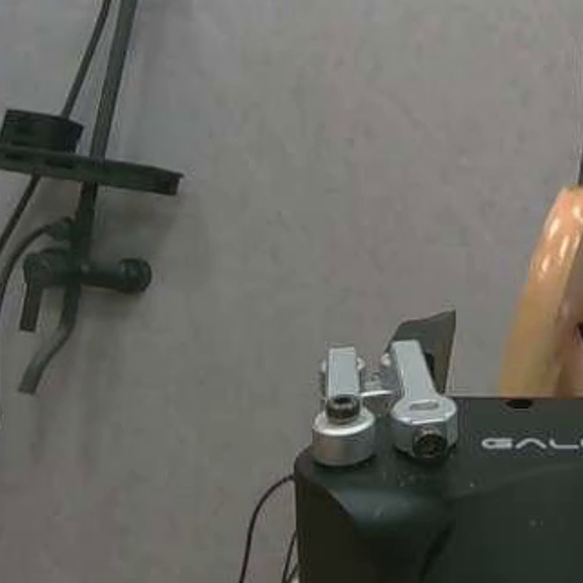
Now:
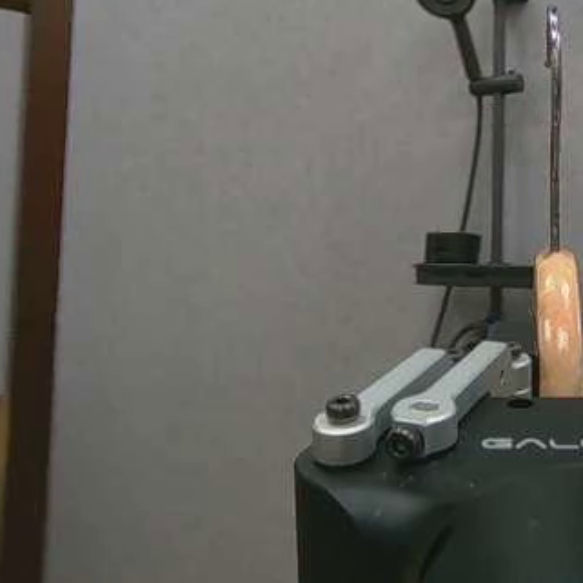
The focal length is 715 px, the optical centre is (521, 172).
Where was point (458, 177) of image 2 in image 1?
[73, 56]
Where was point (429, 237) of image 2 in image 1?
[10, 114]
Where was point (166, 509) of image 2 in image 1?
out of view
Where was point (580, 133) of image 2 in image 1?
[225, 33]
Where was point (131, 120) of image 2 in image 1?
out of view
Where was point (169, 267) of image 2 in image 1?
out of view
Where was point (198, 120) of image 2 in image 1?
out of view
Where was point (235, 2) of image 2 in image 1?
out of view
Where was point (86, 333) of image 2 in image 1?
out of view
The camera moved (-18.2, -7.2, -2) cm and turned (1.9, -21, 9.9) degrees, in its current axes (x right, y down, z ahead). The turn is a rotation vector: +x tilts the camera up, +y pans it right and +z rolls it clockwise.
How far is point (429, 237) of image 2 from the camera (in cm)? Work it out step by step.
Same point in image 1: (10, 114)
Lens distortion: too large to triangulate
Estimated depth: about 133.6 cm
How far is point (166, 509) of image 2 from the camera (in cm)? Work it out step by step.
Same point in image 1: out of view, so can't triangulate
Estimated depth: about 170.7 cm
